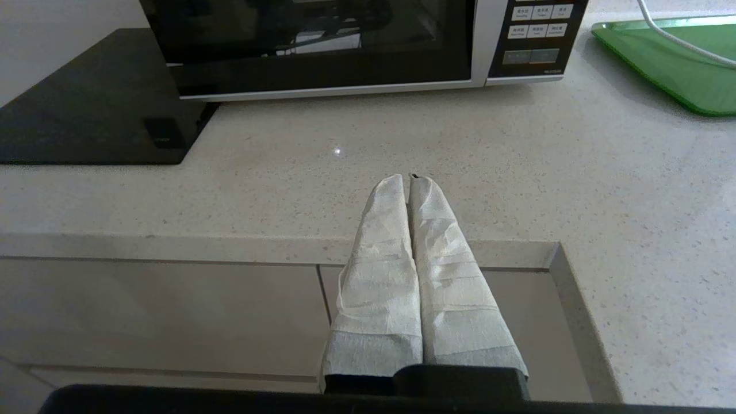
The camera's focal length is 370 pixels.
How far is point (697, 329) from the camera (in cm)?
25.4
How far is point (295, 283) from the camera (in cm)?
39.1
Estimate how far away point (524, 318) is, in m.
0.360
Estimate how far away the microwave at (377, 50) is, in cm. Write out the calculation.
Real size ≈ 48.0 cm
Edges: (161, 50), (570, 50)
Size in pixels = 570 - 161 = 409 px
Distance = focal length × real size / size in pixels = 370 × 48.0 / 409 = 43.4 cm
